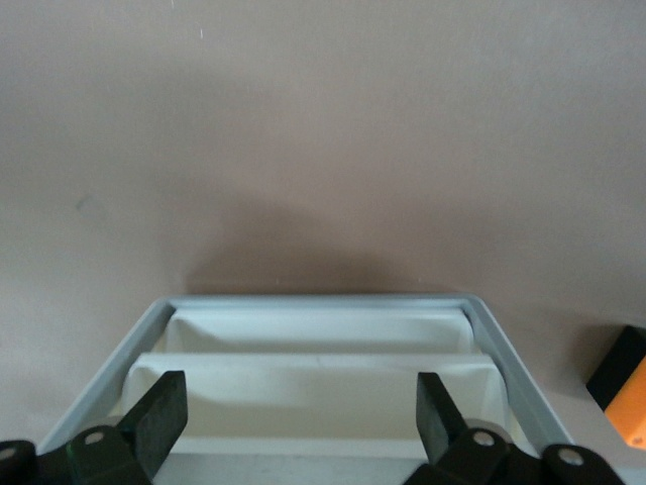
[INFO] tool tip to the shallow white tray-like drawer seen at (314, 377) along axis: 10.6cm
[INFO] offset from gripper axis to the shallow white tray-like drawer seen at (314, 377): right 0.2cm / down 3.8cm
